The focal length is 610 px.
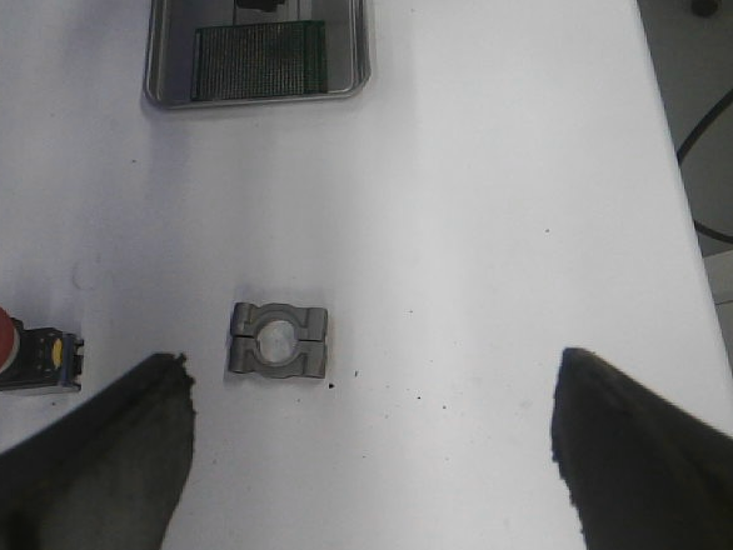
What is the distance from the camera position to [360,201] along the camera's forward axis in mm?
368

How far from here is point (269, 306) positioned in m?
0.342

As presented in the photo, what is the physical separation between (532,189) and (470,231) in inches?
1.79

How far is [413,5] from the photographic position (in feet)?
1.341

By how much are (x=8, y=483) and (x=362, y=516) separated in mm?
268

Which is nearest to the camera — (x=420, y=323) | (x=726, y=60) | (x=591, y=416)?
(x=591, y=416)

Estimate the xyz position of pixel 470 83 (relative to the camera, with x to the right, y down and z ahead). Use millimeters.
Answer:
(67, -122, 388)

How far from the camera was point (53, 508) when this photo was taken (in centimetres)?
7.0

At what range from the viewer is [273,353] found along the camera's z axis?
1.113 ft

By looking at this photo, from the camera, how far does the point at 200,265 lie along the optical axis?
0.362 m

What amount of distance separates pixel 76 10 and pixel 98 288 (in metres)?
0.208

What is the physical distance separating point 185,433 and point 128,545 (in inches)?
0.94

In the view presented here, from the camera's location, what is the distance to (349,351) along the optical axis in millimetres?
341

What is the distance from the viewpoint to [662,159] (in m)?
0.363

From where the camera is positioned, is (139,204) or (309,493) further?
(139,204)

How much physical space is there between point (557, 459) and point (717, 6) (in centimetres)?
133.0

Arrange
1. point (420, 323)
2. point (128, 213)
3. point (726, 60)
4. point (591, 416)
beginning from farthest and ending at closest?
point (726, 60)
point (128, 213)
point (420, 323)
point (591, 416)

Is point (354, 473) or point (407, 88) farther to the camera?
point (407, 88)

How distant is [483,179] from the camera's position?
1.204ft

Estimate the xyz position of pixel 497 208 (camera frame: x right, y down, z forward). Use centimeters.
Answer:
(7.7, -4.0, 36.1)

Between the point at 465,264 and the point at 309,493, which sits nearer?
the point at 309,493

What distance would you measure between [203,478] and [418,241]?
17.3 cm

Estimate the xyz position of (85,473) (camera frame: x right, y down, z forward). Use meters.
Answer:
(-0.034, 0.024, 0.076)
